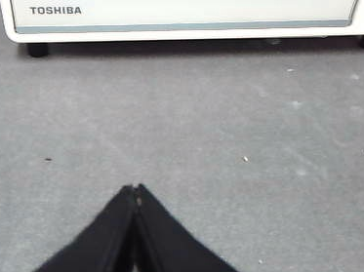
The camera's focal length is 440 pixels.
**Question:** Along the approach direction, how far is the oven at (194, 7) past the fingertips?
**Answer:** 281 mm

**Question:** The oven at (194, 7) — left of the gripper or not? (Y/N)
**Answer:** N

